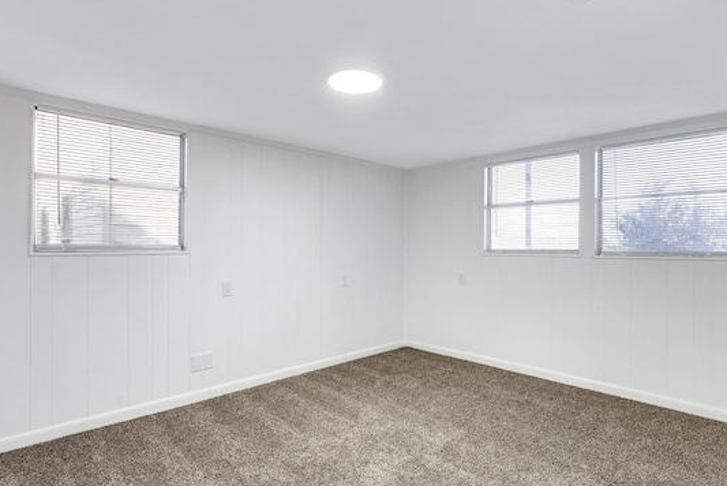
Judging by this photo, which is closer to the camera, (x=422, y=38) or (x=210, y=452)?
(x=422, y=38)

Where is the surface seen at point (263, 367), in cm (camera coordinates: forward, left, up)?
(403, 93, -117)

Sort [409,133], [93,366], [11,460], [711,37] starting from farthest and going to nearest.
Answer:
[409,133] → [93,366] → [11,460] → [711,37]

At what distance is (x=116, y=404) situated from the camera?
10.3 feet

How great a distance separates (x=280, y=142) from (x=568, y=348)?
11.0 feet

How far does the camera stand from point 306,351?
4387 millimetres

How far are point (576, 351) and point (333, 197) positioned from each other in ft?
9.25

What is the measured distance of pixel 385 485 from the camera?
2.30 metres

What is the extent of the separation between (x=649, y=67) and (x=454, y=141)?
1.81m

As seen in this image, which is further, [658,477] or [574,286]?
[574,286]

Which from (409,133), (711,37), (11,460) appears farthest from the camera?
(409,133)

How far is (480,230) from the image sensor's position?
184 inches

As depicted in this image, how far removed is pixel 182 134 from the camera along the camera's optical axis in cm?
352

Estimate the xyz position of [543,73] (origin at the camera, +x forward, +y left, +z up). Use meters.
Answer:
(2.47, -1.04, 0.98)

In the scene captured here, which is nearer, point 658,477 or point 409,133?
point 658,477

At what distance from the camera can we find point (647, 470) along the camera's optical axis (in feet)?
8.01

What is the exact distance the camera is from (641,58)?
89.2 inches

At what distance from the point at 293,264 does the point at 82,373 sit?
6.34 feet

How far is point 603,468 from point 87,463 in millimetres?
2989

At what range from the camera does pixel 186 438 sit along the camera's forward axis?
2.85m

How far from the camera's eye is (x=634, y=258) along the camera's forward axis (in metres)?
3.60

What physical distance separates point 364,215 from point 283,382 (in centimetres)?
204

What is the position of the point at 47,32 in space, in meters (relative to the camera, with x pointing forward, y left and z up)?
(2.03, 1.49, 0.99)
